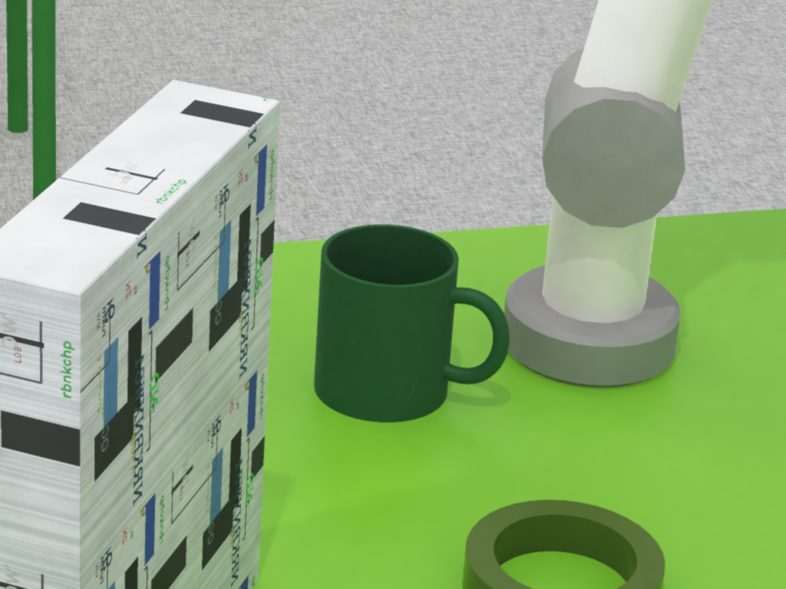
The range from the camera to the mug is 1.38 m.
From the image, the width of the mug is estimated at 0.11 m.
